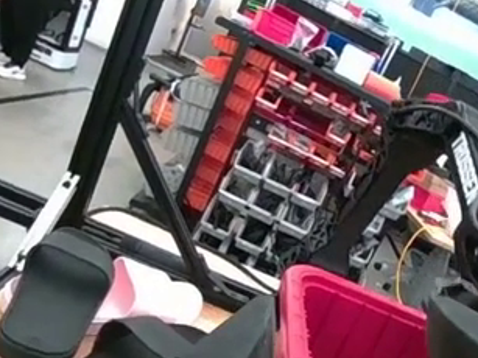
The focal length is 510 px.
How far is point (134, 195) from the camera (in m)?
3.052
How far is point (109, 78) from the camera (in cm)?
66.5
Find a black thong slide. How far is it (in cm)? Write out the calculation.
Position in the image: (66, 280)
Opposite edges: (17, 283), (91, 320)
Apparent size = √((91 − 17)² + (320 − 283)²) = 83 px
True size ≈ 8.5 cm
Depth = focal length × true size / apparent size = 510 × 8.5 / 83 = 52.2 cm
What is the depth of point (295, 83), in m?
2.292
